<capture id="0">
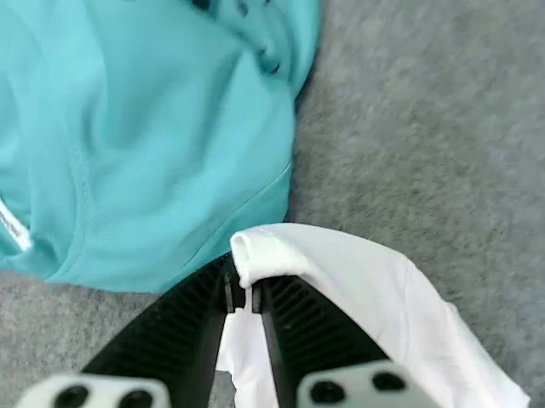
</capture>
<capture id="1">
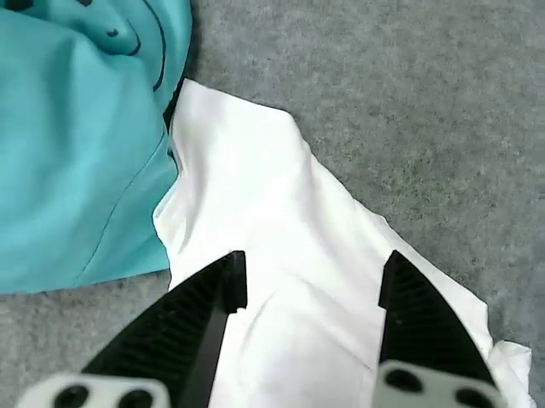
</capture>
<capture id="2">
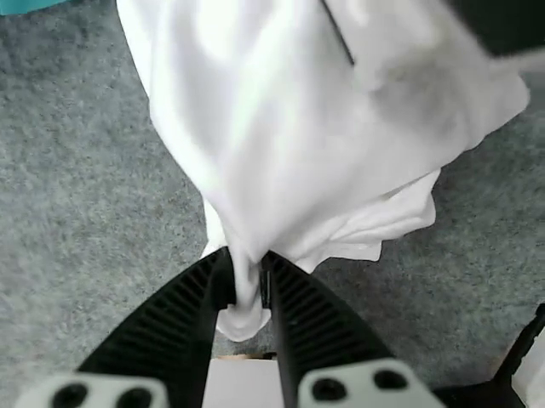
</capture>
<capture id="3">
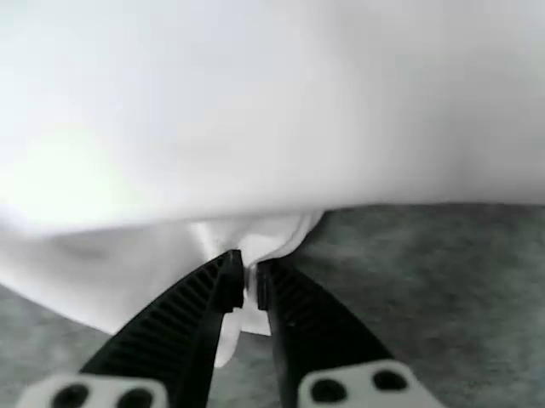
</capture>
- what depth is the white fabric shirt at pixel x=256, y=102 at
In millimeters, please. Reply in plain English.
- From where the picture was taken, the white fabric shirt at pixel x=256, y=102 is about 143 mm away.
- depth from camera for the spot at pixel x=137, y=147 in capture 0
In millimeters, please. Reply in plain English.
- The estimated depth of the spot at pixel x=137, y=147 in capture 0 from the camera is 171 mm.
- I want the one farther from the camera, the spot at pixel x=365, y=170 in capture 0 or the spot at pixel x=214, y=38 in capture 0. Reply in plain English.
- As for the spot at pixel x=365, y=170 in capture 0 and the spot at pixel x=214, y=38 in capture 0, the farther away is the spot at pixel x=365, y=170 in capture 0.
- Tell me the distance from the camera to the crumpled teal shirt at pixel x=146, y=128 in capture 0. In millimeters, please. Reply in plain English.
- From the lens, the crumpled teal shirt at pixel x=146, y=128 in capture 0 is about 171 mm away.
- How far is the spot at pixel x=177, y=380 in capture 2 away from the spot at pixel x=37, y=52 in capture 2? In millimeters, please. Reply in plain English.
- The distance from the spot at pixel x=177, y=380 in capture 2 to the spot at pixel x=37, y=52 in capture 2 is 192 mm.
